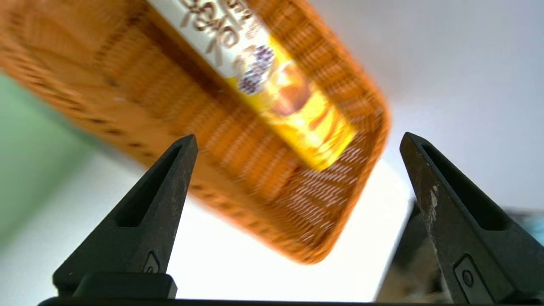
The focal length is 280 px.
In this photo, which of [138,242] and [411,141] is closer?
[138,242]

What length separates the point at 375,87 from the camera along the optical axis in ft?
0.938

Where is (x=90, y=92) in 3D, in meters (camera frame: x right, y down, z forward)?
(-0.123, -0.042, 0.183)

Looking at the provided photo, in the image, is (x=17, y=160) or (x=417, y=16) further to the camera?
(x=417, y=16)

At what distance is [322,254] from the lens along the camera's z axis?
24.4cm

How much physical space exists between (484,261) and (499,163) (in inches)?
13.74

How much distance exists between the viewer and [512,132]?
0.954ft

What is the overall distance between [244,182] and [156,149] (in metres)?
0.120

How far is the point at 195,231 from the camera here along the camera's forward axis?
0.280 m

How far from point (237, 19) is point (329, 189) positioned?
0.588 feet

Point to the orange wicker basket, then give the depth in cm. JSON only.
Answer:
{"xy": [264, 178], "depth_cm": 30.6}

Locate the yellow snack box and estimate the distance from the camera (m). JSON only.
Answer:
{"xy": [272, 80], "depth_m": 0.236}

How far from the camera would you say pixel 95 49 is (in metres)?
0.226

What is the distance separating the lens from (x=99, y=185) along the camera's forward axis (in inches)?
9.45

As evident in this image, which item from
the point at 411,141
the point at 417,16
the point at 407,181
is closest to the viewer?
the point at 411,141

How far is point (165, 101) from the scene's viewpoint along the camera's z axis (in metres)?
0.260

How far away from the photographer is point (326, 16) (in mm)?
264

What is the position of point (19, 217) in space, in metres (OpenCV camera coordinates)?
(-0.197, 0.049, 0.211)

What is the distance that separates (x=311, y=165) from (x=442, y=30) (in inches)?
6.48
